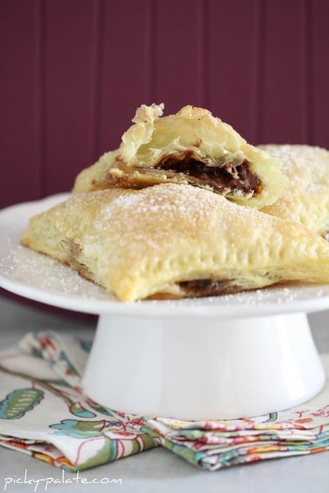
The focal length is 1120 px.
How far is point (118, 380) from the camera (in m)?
0.542
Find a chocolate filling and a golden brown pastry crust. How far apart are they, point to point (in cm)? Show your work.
Chocolate filling: at (214, 173), depth ≈ 54.6 cm
Golden brown pastry crust: at (187, 158), depth ≈ 54.4 cm
Difference across the image ≈ 1.5 cm
Depth difference = 54.6 − 54.4 = 0.2 cm
Distance = √(difference across the image² + depth difference²) = √(1.5² + 0.2²) = 1.5 cm
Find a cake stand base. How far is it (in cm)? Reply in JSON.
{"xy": [203, 365], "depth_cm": 52.7}
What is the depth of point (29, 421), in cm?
53.1
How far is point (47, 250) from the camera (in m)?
0.567
